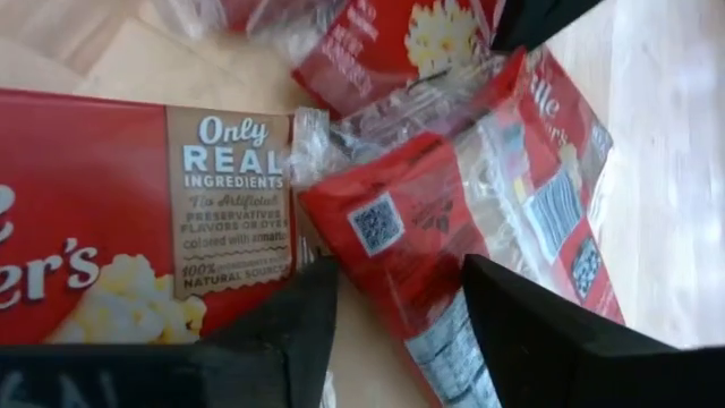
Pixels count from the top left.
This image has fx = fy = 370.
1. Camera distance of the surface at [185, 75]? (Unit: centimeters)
9.5 centimeters
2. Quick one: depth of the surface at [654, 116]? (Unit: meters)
0.282 meters
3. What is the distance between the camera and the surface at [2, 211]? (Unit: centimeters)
6.1 centimeters
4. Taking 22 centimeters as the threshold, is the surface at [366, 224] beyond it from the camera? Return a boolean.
false
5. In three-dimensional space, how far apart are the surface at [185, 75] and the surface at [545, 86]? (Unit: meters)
0.150 meters
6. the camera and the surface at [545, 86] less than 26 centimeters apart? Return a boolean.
true
